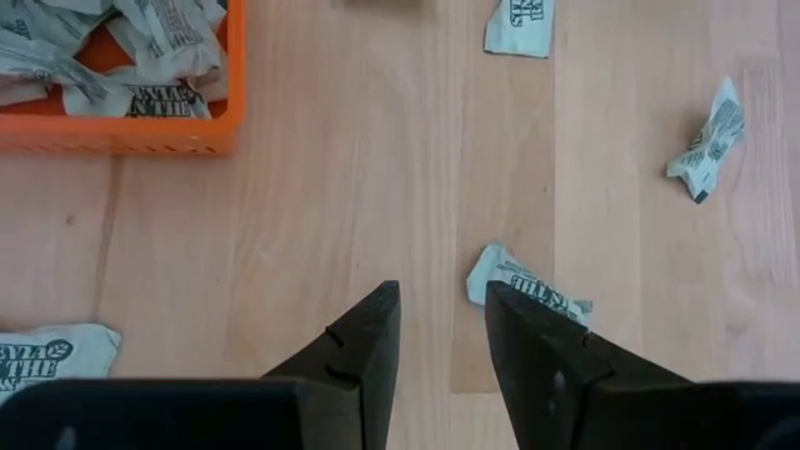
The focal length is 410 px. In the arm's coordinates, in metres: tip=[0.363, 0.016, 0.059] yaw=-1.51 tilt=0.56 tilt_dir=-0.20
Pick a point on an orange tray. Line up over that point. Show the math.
Orange tray: pixel (40, 130)
Going straight down, the gripper lands at: (402, 300)
Gap right in the picture: about -0.113 m
Gap up in the picture: about 0.047 m
Picture right, in the arm's axes = (cos(yaw), sin(yaw)) = (cos(-1.51), sin(-1.51)) = (0.061, -0.998)
Picture up, in the arm's axes = (-sin(yaw), cos(yaw)) = (0.998, 0.061)
Move = gap right * picture right + gap up * picture up = -0.113 * (0.061, -0.998) + 0.047 * (0.998, 0.061) = (0.040, 0.116) m
Target = tip + move = (0.363, 0.016) + (0.040, 0.116) = (0.403, 0.132) m
Length of the move = sqrt(0.040^2 + 0.116^2) = 0.123 m
Already lined up (within 0.02 m)? 0.123 >= 0.02, so no
